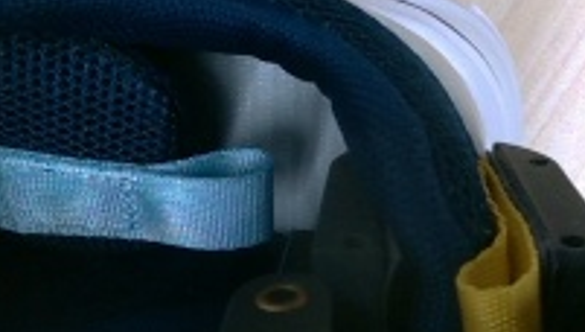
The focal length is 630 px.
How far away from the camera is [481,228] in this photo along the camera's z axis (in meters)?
0.085

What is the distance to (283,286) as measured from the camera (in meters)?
0.075

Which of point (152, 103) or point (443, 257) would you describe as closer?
point (443, 257)

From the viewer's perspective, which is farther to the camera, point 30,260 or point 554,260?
point 30,260

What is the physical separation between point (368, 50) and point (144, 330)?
5.8 centimetres

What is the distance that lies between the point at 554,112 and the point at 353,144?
4.17 inches

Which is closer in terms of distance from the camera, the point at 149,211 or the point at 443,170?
the point at 443,170

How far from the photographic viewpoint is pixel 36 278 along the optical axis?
4.66 inches

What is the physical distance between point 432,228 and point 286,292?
2.3 centimetres

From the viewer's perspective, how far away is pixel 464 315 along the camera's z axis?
7.7cm

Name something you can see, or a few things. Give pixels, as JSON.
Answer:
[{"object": "navy mesh sneaker", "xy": [53, 100]}]

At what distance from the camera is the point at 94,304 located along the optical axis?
11.4cm

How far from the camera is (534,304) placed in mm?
74

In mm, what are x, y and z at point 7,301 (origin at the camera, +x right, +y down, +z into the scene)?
(-46, 22, 111)

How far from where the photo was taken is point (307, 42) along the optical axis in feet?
0.297

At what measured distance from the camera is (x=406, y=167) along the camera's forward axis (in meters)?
0.087

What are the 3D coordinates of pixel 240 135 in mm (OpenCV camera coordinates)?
(-10, -6, 131)

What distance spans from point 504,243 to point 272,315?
3.4cm
